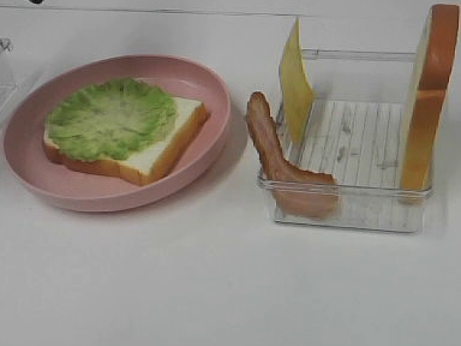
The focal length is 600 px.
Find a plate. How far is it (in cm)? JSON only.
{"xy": [64, 188], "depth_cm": 52.3}
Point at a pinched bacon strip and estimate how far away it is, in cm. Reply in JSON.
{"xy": [317, 206], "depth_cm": 46.6}
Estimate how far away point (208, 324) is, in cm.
42.9
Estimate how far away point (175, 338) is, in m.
0.423
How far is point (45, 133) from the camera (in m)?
0.543
